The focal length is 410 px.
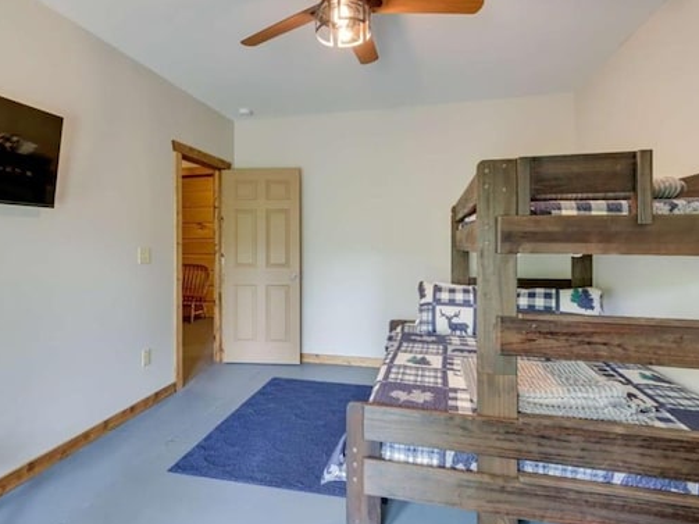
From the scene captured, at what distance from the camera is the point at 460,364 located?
2.31m

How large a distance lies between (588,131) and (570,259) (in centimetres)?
103

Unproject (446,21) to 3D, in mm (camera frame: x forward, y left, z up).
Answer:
(2309, -550, 1376)

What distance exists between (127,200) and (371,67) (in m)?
1.96

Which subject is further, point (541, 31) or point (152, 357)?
point (152, 357)

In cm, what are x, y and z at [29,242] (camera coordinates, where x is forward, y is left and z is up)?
(200, 165, 10)

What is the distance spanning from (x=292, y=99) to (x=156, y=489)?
3026 millimetres

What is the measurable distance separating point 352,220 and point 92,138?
2309mm

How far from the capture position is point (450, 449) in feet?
5.11

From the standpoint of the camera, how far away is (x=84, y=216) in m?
2.33

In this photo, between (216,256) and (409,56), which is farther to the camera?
(216,256)

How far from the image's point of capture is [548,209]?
1505 millimetres

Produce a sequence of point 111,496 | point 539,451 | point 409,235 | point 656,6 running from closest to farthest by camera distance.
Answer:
point 539,451 → point 111,496 → point 656,6 → point 409,235

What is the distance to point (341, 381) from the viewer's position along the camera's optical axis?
3.57 meters

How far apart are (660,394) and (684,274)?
601 mm

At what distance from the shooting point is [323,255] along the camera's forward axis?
4.08 meters

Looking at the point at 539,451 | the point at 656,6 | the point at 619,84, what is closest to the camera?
the point at 539,451

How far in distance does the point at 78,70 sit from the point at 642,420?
326cm

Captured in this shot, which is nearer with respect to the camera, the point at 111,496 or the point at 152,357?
the point at 111,496

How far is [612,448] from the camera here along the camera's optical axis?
148 cm

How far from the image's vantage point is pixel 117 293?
262 centimetres

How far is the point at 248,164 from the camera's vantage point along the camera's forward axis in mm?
4189

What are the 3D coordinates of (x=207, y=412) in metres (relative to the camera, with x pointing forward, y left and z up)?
(2.88, 1.02, -1.07)
